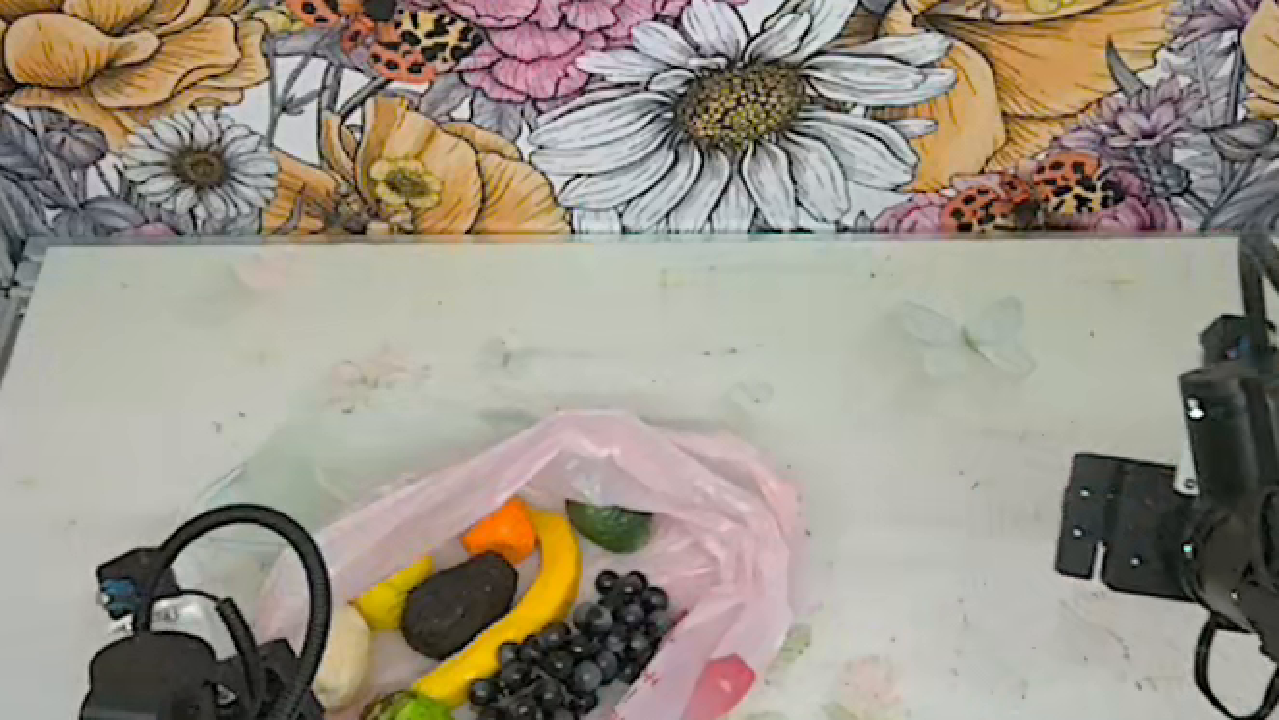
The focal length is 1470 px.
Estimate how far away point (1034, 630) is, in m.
1.01
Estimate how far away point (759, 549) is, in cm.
94.5
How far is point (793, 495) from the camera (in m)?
0.98
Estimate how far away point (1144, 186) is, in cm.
125.0
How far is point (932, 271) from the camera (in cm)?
128.5
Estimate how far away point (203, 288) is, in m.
1.22
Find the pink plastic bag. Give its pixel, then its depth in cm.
(739, 564), 95.7 cm
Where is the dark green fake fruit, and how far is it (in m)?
(622, 527), 1.011 m
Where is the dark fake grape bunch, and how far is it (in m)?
(537, 690), 0.930 m
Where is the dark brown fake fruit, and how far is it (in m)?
(452, 603), 0.965 m
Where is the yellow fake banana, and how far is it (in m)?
(562, 553), 1.018 m
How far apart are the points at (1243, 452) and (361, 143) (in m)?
0.78
